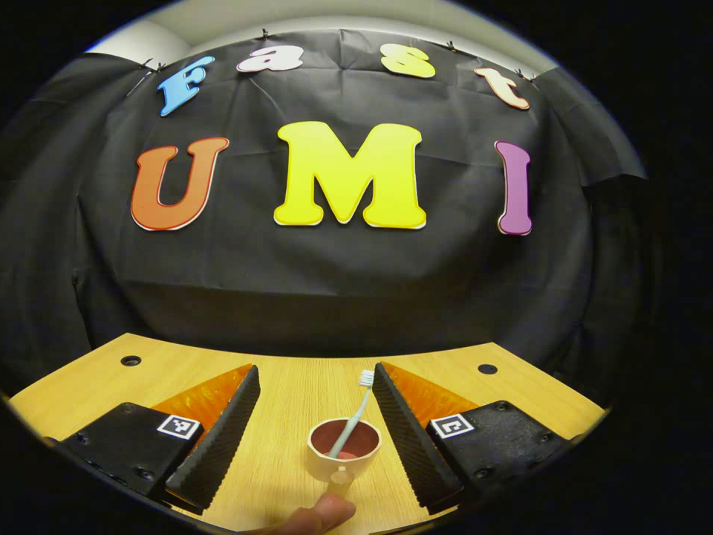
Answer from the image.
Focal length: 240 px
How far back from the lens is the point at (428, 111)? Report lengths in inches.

20.6 in.

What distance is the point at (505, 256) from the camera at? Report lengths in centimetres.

56.3 cm.

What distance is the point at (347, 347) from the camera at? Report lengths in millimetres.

525 mm.

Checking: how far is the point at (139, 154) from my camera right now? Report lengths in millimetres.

377 mm.

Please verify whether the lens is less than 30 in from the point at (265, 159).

Yes.

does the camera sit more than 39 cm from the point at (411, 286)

Yes.

